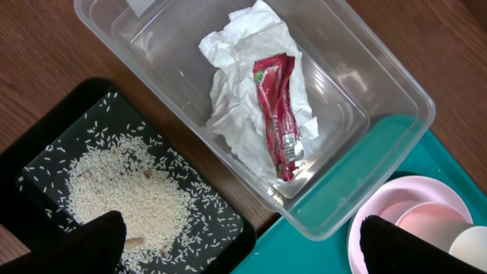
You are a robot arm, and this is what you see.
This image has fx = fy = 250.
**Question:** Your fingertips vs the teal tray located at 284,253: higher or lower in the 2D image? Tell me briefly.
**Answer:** The fingertips are higher in the 2D image.

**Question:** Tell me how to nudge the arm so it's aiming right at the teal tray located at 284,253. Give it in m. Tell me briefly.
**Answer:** Move 0.055 m right and 0.214 m down.

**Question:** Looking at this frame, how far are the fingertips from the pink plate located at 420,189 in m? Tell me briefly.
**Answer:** I estimate 0.355 m.

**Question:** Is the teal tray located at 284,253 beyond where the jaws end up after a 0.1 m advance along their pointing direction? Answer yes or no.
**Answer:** Yes.

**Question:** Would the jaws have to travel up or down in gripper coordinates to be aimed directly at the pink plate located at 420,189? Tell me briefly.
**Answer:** It's down.

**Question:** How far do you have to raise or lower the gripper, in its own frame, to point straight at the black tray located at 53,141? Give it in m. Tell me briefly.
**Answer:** The gripper should go 0.063 m down.

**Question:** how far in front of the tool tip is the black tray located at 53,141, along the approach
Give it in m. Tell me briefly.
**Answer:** 0.194 m.

